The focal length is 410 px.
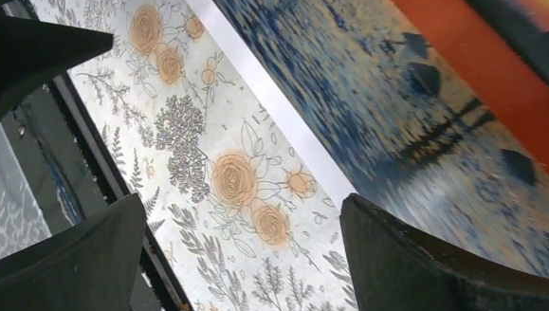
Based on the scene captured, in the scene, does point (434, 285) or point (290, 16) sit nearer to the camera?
point (434, 285)

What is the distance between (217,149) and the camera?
29.9cm

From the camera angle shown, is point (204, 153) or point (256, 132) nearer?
point (256, 132)

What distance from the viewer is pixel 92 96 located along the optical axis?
1.251 feet

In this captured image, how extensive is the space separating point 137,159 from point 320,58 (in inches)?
7.67

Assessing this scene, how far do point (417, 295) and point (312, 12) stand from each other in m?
0.19

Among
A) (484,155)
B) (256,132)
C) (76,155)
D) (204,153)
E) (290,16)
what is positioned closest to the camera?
(484,155)

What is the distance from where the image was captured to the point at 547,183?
0.19 metres

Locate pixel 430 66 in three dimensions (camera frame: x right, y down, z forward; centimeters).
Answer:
(7.7, -4.4, 20.9)

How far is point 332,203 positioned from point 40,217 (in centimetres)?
37.8

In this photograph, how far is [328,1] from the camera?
23.4cm

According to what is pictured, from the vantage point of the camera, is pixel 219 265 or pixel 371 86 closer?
pixel 371 86

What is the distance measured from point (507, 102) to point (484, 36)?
0.105 feet

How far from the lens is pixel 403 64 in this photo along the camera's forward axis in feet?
0.71

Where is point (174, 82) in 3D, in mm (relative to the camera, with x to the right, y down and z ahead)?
(-78, -57, 316)

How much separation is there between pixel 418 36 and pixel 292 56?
0.07 m

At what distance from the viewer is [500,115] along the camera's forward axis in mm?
195

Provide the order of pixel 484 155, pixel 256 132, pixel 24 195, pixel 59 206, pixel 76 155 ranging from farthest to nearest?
pixel 24 195
pixel 59 206
pixel 76 155
pixel 256 132
pixel 484 155

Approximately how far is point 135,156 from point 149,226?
6.2cm

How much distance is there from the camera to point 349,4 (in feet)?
0.75

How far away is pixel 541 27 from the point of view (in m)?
0.18

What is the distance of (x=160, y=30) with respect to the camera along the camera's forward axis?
1.044 feet

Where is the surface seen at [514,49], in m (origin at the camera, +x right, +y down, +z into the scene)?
(0.106, -0.047, 0.189)
